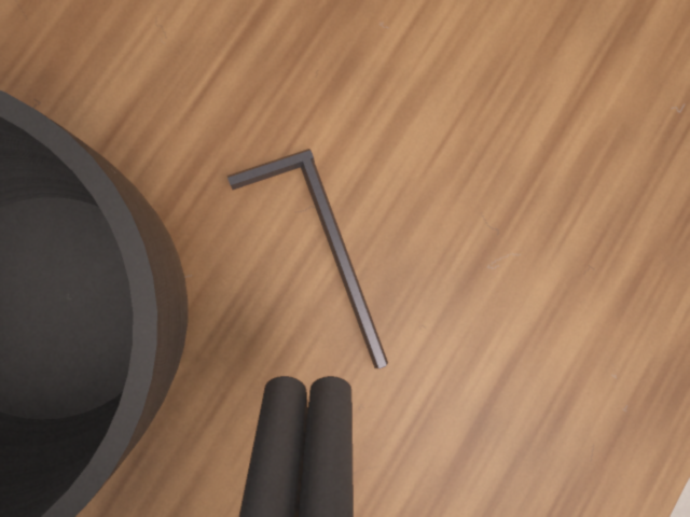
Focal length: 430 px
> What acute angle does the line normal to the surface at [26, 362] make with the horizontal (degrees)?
90 deg
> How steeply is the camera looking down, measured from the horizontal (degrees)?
83 deg
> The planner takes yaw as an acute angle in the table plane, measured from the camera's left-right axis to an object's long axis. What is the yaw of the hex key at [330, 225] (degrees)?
70 deg
